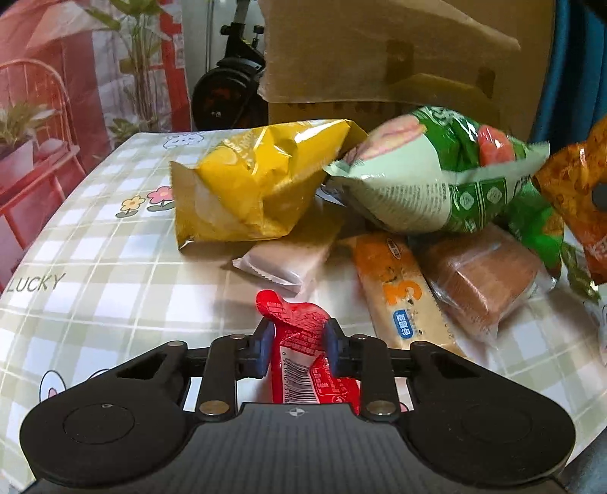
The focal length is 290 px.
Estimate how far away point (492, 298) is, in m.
0.15
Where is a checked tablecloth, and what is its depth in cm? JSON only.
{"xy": [95, 266], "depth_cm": 21.9}
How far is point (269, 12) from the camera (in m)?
0.20
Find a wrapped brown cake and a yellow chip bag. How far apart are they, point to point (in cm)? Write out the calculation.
Wrapped brown cake: pixel (486, 277), depth ≈ 16.6 cm
Yellow chip bag: pixel (258, 182), depth ≈ 15.9 cm
Offset in the image plane ≈ 16.2 cm
Depth offset = 16.6 - 15.9 = 0.7 cm
Distance = √(offset in the image plane² + depth offset²) = √(16.2² + 0.7²) = 16.2 cm
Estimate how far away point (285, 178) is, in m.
0.17
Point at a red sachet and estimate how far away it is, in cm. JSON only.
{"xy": [304, 342], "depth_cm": 13.7}
